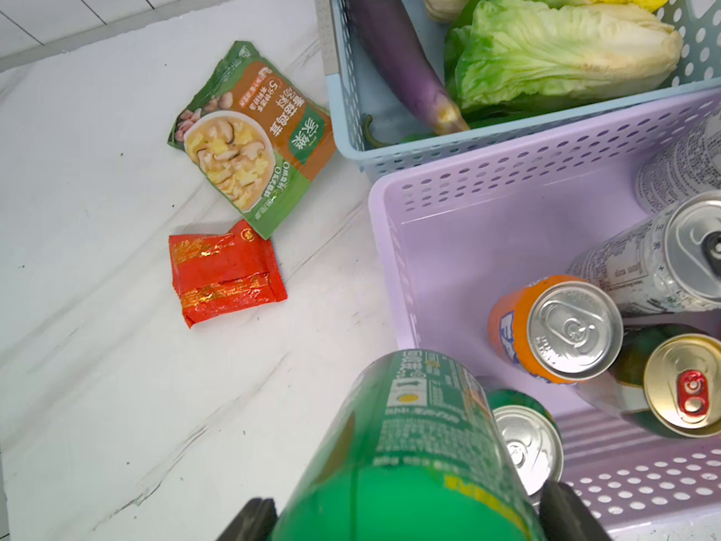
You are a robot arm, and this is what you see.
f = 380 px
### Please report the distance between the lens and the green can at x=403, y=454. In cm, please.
7.2cm

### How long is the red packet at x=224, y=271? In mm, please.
94mm

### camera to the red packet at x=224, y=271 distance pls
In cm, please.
33.6cm

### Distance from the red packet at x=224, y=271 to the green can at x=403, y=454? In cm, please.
30.5cm

